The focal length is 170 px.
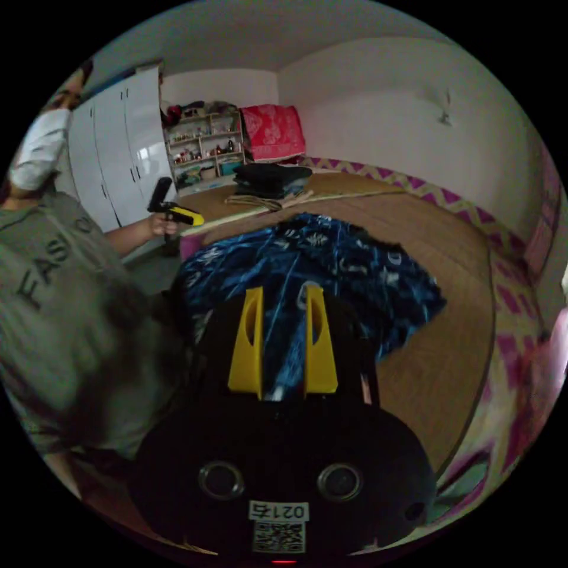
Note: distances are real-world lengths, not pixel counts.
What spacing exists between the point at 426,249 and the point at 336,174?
1.918 meters

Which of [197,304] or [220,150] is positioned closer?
[197,304]

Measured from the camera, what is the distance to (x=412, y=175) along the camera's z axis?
1.431 meters

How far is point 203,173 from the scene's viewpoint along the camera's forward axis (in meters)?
2.532

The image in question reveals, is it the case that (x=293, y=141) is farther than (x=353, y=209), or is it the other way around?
(x=293, y=141)

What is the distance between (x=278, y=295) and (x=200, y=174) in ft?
11.355

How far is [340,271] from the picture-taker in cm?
47.7

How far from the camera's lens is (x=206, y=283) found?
1.535ft

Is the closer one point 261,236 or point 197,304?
point 197,304

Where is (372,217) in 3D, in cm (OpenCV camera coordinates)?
(48.2, -40.1, 80.7)

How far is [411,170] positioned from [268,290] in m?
2.399

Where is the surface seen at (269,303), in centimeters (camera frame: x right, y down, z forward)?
(-3.7, 3.2, 39.4)

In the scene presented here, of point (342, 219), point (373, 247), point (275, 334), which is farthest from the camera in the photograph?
point (342, 219)

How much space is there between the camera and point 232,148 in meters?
2.527

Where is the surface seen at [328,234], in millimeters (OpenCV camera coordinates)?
(172, -219, 631)

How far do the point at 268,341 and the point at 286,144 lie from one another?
3.596m

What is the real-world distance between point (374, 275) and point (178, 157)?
3.733 m

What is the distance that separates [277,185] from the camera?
78.5 cm

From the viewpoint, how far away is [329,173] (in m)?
1.987

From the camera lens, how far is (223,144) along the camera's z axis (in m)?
2.421

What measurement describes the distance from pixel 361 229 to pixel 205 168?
11.268 ft

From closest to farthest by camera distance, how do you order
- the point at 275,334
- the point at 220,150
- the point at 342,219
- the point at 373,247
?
the point at 275,334 → the point at 373,247 → the point at 342,219 → the point at 220,150

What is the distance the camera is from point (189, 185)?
2.338 meters
